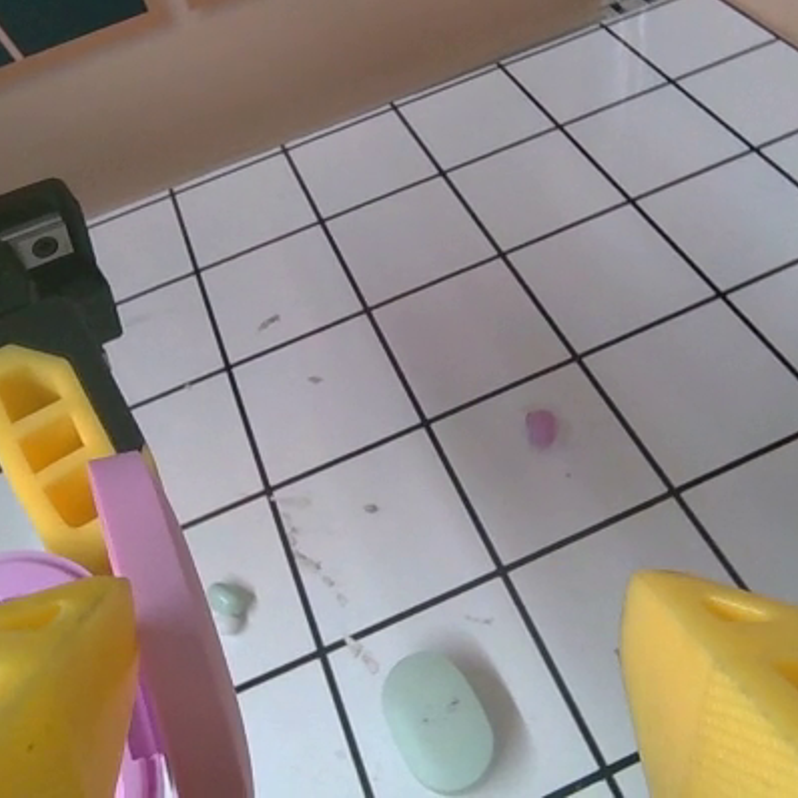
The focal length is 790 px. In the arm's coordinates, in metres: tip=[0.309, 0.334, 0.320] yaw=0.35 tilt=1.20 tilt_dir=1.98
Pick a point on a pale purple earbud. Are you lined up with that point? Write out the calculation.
Pale purple earbud: at (540, 428)
Going straight down, the gripper lands: below the picture
Error right in the picture ~ 0.050 m
Error up in the picture ~ 0.219 m
Picture right, in the arm's axes = (cos(yaw), sin(yaw)) = (cos(0.35), sin(0.35)) = (0.939, 0.343)
Picture up, in the arm's axes = (-sin(yaw), cos(yaw)) = (-0.343, 0.939)
Move = error right * picture right + error up * picture up = 0.050 * (0.939, 0.343) + 0.219 * (-0.343, 0.939) = (-0.028, 0.223) m
Goal = tip + move = (0.309, 0.334) + (-0.028, 0.223) = (0.281, 0.557) m
Distance to move = sqrt((-0.028)**2 + 0.223**2) = 0.225 m
Lined up (within 0.02 m)? 0.225 >= 0.02, so no
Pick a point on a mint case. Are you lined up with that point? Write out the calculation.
Mint case: at (438, 718)
Going straight down, the gripper lands: below the picture
Error right in the picture ~ -0.016 m
Error up in the picture ~ 0.067 m
Picture right, in the arm's axes = (cos(yaw), sin(yaw)) = (cos(0.35), sin(0.35)) = (0.939, 0.343)
Picture up, in the arm's axes = (-sin(yaw), cos(yaw)) = (-0.343, 0.939)
Move = error right * picture right + error up * picture up = -0.016 * (0.939, 0.343) + 0.067 * (-0.343, 0.939) = (-0.038, 0.057) m
Goal = tip + move = (0.309, 0.334) + (-0.038, 0.057) = (0.271, 0.391) m
Distance to move = sqrt((-0.038)**2 + 0.057**2) = 0.069 m
Lined up (within 0.02 m)? 0.069 >= 0.02, so no
